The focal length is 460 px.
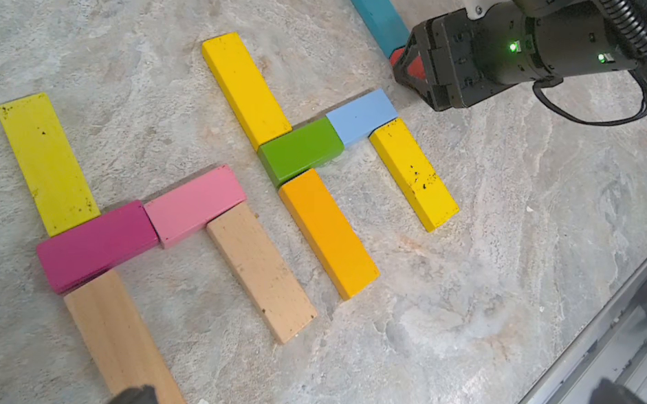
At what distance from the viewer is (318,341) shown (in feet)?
1.065

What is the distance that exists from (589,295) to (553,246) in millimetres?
49

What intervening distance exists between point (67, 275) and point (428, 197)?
246 mm

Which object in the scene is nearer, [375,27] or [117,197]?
[117,197]

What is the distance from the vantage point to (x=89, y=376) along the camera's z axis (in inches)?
11.32

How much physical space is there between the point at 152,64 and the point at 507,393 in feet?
1.140

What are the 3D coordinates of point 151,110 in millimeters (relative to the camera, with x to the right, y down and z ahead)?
(-120, -62, 338)

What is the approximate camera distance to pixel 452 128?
40.2 centimetres

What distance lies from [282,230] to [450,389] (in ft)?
0.524

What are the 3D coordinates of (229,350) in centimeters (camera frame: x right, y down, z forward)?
(-5.5, 8.4, 30.9)

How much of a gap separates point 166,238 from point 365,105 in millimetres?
177

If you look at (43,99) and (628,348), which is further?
(628,348)

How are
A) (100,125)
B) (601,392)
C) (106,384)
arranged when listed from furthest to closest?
(100,125) > (106,384) > (601,392)

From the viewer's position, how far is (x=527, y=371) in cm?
35.8

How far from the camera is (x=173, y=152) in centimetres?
33.6

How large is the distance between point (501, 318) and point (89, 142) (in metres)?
0.323

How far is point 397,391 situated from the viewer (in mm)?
329

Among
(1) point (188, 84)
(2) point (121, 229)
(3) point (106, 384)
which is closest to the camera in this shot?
(3) point (106, 384)

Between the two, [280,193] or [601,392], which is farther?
[280,193]

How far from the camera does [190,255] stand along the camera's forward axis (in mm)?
318

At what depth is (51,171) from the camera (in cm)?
30.6

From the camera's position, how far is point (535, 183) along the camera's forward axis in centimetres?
41.2

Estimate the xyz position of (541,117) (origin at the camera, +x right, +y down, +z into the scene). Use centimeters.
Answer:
(22.1, -8.0, 43.7)
